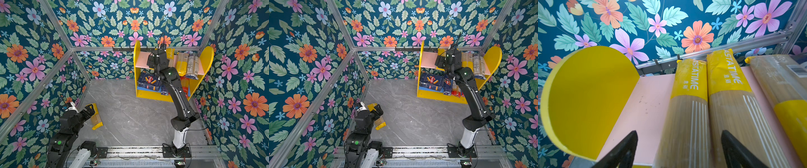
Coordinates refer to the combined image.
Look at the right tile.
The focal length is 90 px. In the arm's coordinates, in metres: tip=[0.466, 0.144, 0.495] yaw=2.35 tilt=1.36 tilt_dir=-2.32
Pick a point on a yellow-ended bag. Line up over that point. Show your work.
Yellow-ended bag: at (688, 104)
Where the gripper would land: (682, 146)
Gap right in the picture ≈ 0.012 m
Gap up in the picture ≈ 0.057 m
Picture right, in the arm's axes = (cos(yaw), sin(yaw)) = (cos(2.35), sin(2.35)) = (-0.703, 0.711)
Picture up, in the arm's axes = (-sin(yaw), cos(yaw)) = (-0.711, -0.703)
Move = gap right × picture right + gap up × picture up = 0.012 × (-0.703, 0.711) + 0.057 × (-0.711, -0.703) = (-0.049, -0.032) m
Target = tip + move = (0.466, 0.144) + (-0.049, -0.032) = (0.417, 0.112) m
Length of the move = √((-0.049)² + (-0.032)²) = 0.059 m
Lined up to begin with (within 0.02 m)? 0.059 ≥ 0.02, so no
